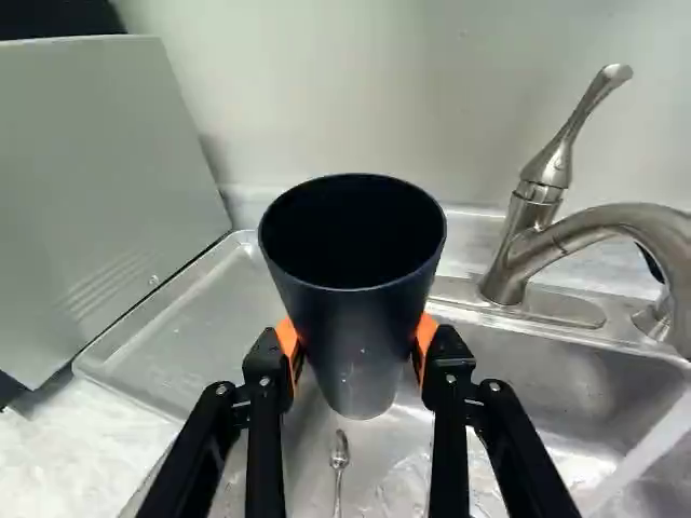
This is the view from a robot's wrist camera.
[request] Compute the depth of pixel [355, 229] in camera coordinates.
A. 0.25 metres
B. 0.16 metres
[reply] B.
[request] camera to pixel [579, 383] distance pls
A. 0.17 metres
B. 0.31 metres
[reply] B.
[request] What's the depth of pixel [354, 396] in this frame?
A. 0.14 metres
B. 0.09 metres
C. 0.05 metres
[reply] A.
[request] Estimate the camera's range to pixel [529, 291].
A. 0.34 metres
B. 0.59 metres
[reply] A.
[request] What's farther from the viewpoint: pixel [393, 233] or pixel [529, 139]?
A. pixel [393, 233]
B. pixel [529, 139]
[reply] B.
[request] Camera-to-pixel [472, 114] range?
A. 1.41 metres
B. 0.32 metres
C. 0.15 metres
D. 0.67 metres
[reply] B.
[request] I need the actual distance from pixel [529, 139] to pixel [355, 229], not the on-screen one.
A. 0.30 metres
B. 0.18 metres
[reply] A.
